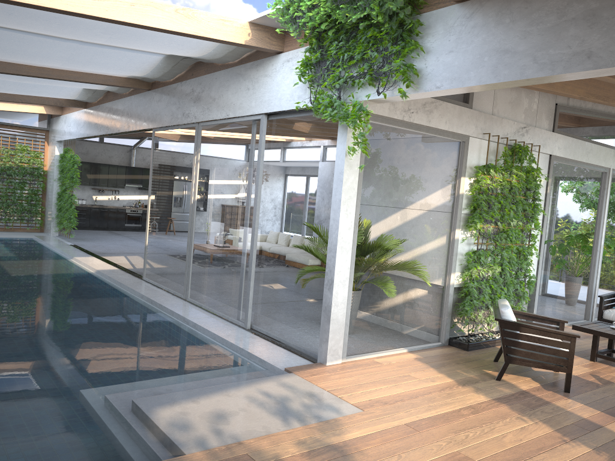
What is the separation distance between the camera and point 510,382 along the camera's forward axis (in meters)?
5.50

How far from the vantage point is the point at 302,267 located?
6047 mm

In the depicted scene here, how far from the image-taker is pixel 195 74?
823 cm

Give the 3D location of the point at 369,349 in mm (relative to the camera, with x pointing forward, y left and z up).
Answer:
(5974, -697, -1330)

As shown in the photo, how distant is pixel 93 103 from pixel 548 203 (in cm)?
1010

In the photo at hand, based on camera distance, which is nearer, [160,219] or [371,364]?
[371,364]

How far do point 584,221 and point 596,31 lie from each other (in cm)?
603

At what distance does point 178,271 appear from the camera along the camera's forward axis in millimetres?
8501

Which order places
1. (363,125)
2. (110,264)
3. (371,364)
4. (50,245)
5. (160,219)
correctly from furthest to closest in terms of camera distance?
(50,245)
(110,264)
(160,219)
(371,364)
(363,125)

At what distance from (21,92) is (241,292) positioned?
7.74 meters

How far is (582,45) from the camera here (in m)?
3.54

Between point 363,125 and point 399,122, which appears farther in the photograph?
point 399,122

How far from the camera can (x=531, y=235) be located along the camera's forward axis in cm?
748

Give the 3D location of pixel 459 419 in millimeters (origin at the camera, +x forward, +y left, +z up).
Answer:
(4408, -1260, -1563)

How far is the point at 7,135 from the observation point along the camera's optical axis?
20.4 m

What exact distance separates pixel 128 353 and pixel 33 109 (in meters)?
11.4

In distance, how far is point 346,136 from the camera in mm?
5391

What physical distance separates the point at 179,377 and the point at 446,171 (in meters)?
3.86

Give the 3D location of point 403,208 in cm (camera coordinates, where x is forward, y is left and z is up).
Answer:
(608, -110, 25)

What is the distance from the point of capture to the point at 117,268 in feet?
35.2

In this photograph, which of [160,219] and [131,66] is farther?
[160,219]

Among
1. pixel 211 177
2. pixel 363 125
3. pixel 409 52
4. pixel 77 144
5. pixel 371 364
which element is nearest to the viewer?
pixel 409 52

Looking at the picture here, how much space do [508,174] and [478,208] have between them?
68 centimetres
